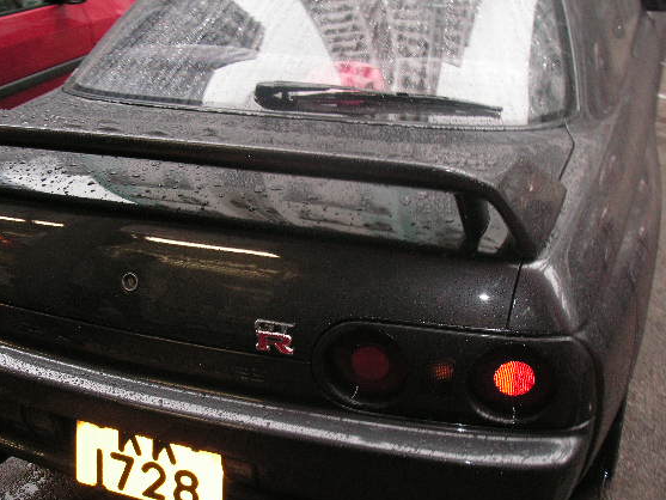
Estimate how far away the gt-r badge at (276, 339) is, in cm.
143.8
